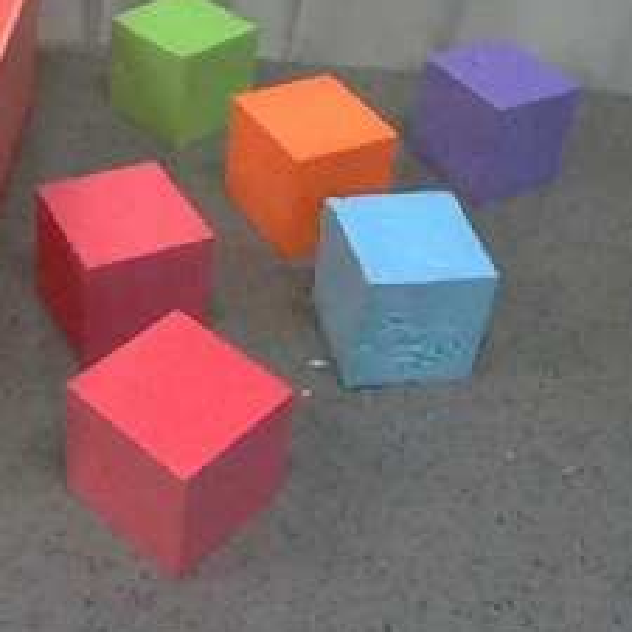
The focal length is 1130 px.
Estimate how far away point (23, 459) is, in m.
0.444
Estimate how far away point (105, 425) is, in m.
0.389
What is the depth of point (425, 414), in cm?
47.8
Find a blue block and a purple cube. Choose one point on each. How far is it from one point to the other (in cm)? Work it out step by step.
Blue block: pixel (403, 271), depth ≈ 46.2 cm
Purple cube: pixel (498, 110), depth ≈ 57.5 cm
Offset across the image ≈ 10.3 cm
Depth offset = 57.5 − 46.2 = 11.3 cm
Distance = √(offset across the image² + depth offset²) = √(10.3² + 11.3²) = 15.3 cm
